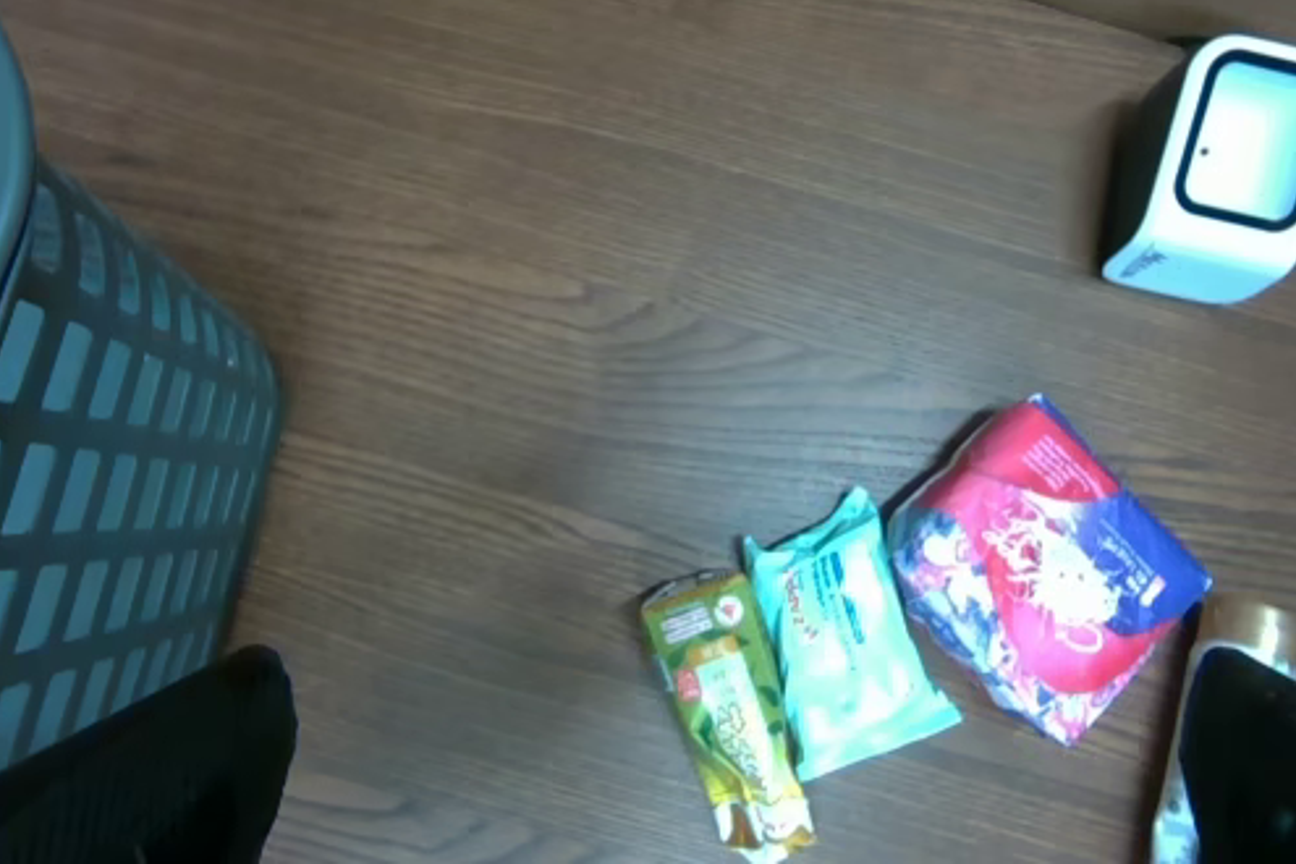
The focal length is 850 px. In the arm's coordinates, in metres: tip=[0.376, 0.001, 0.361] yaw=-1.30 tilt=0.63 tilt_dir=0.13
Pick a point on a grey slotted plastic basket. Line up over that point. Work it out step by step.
Grey slotted plastic basket: at (77, 378)
Where the gripper would land: (646, 574)
Gap right in the picture: about -0.173 m
Gap up in the picture: about 0.062 m
Picture right, in the arm's axes = (cos(yaw), sin(yaw)) = (cos(-1.30), sin(-1.30)) = (0.267, -0.964)
Picture up, in the arm's axes = (-sin(yaw), cos(yaw)) = (0.964, 0.267)
Move = gap right * picture right + gap up * picture up = -0.173 * (0.267, -0.964) + 0.062 * (0.964, 0.267) = (0.014, 0.183) m
Target = tip + move = (0.376, 0.001) + (0.014, 0.183) = (0.390, 0.184) m
Distance to move = sqrt(0.014^2 + 0.183^2) = 0.184 m
Already lined up (within 0.02 m)? 0.184 >= 0.02, so no
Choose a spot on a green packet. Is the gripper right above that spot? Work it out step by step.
Green packet: at (700, 611)
Where the gripper would land: (646, 574)
Gap right in the picture: about 0.026 m
Gap up in the picture: about -0.015 m
Picture right, in the arm's axes = (cos(yaw), sin(yaw)) = (cos(-1.30), sin(-1.30)) = (0.267, -0.964)
Picture up, in the arm's axes = (-sin(yaw), cos(yaw)) = (0.964, 0.267)
Move = gap right * picture right + gap up * picture up = 0.026 * (0.267, -0.964) + (-0.015) * (0.964, 0.267) = (-0.008, -0.029) m
Target = tip + move = (0.376, 0.001) + (-0.008, -0.029) = (0.368, -0.028) m
Distance to move = sqrt((-0.008)^2 + (-0.029)^2) = 0.030 m
Lined up (within 0.02 m)? 0.030 >= 0.02, so no
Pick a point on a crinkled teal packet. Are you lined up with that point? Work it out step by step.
Crinkled teal packet: at (867, 705)
Where the gripper would land: (646, 574)
Gap right in the picture: about 0.113 m
Gap up in the picture: about -0.064 m
Picture right, in the arm's axes = (cos(yaw), sin(yaw)) = (cos(-1.30), sin(-1.30)) = (0.267, -0.964)
Picture up, in the arm's axes = (-sin(yaw), cos(yaw)) = (0.964, 0.267)
Move = gap right * picture right + gap up * picture up = 0.113 * (0.267, -0.964) + (-0.064) * (0.964, 0.267) = (-0.032, -0.126) m
Target = tip + move = (0.376, 0.001) + (-0.032, -0.126) = (0.344, -0.125) m
Distance to move = sqrt((-0.032)^2 + (-0.126)^2) = 0.130 m
Lined up (within 0.02 m)? 0.130 >= 0.02, so no
